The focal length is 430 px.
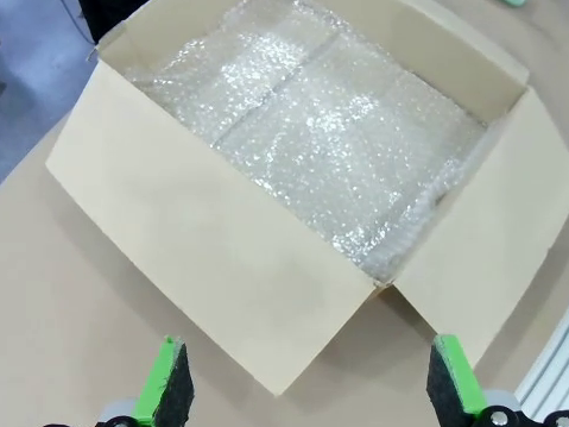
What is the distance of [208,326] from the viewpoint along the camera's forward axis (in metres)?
0.344

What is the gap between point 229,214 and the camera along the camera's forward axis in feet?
1.122

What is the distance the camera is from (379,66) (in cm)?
48.2

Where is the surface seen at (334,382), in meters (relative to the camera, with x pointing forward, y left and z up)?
(0.383, -0.047, -0.159)

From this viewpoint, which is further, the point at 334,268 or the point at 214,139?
the point at 214,139

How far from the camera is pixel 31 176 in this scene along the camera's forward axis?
0.455 m

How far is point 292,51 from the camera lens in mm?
485

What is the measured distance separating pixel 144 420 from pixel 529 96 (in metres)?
0.411

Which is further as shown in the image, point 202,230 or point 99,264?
point 99,264

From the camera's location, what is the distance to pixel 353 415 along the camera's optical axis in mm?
372

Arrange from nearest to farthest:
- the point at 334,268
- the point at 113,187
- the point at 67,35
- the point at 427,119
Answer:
the point at 334,268 → the point at 113,187 → the point at 427,119 → the point at 67,35

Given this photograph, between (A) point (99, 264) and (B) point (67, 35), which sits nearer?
(A) point (99, 264)

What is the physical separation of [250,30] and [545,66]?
0.406 meters

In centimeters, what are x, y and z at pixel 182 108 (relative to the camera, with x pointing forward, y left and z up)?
(45.9, 11.3, 11.6)

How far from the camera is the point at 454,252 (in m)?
0.321

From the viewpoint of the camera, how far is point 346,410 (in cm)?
37.3

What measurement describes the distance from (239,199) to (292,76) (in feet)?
0.670

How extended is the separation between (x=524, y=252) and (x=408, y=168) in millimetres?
151

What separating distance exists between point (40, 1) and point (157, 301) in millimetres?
2139

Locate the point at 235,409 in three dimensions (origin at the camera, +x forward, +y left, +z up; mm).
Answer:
(375, 47, -184)

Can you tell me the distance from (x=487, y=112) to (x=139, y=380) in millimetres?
467

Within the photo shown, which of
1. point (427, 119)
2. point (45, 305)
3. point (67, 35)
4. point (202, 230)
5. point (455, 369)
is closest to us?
point (455, 369)

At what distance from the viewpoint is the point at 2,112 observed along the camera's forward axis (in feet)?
5.107
